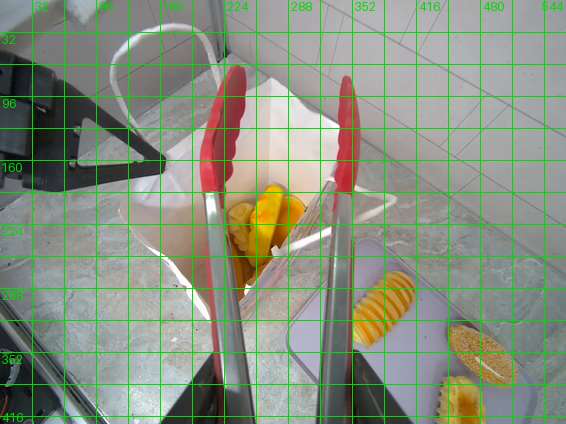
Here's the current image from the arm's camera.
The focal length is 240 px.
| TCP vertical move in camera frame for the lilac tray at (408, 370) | down |
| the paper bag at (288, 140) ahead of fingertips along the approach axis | 26 centimeters |
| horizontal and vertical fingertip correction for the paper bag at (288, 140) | 1 centimeter to the right; 4 centimeters up |
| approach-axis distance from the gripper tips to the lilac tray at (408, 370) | 20 centimeters |
